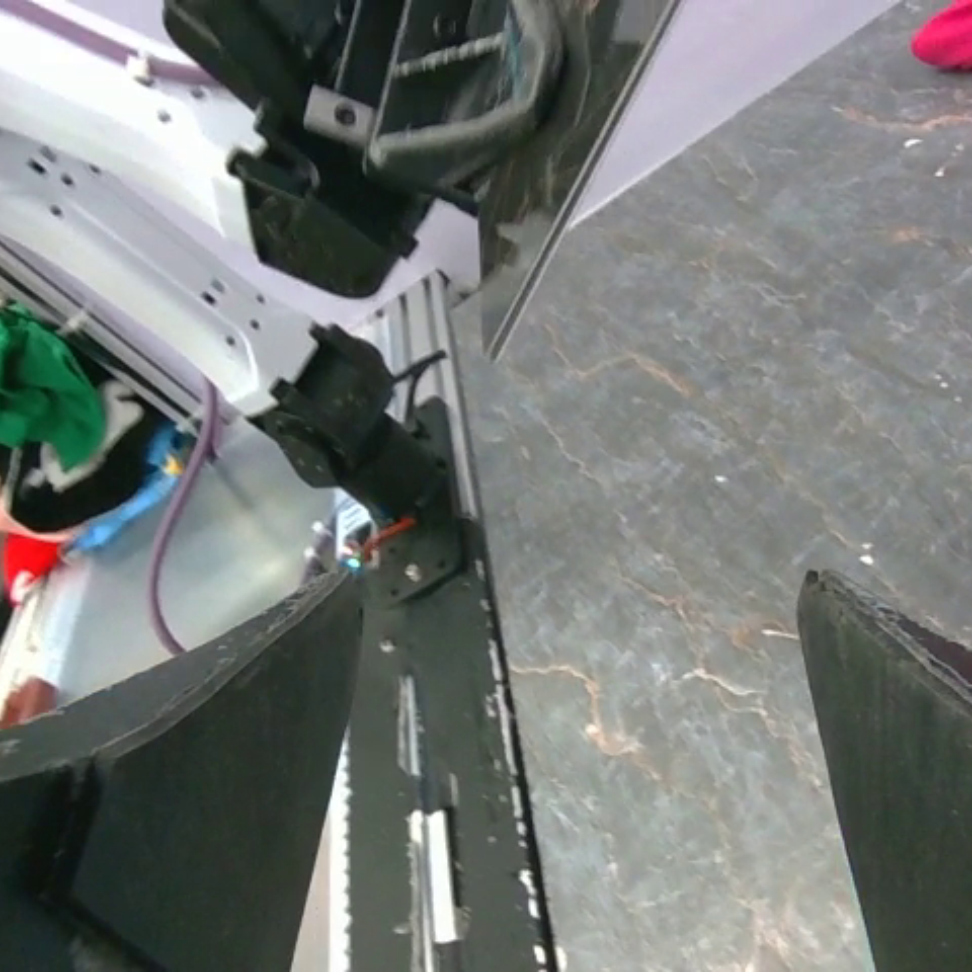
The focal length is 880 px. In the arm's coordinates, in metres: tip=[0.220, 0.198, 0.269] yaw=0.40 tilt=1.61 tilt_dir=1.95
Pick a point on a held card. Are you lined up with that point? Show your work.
Held card: at (563, 142)
Where the gripper would land, going straight down: (933, 945)
Error right in the image ≈ 0.014 m (measured in the arm's xy plane; from this camera angle, the point appears left of the landing spot)
Error up in the image ≈ 0.090 m
Image right, in the arm's axes = (cos(yaw), sin(yaw)) = (cos(0.40), sin(0.40)) = (0.921, 0.389)
Image up, in the arm's axes = (-sin(yaw), cos(yaw)) = (-0.389, 0.921)
Move = error right × image right + error up × image up = 0.014 × (0.921, 0.389) + 0.090 × (-0.389, 0.921) = (-0.022, 0.088) m
Target = tip + move = (0.220, 0.198) + (-0.022, 0.088) = (0.198, 0.286) m
Length of the move = √((-0.022)² + 0.088²) = 0.091 m
Lined up (within 0.02 m)? 0.091 ≥ 0.02, so no
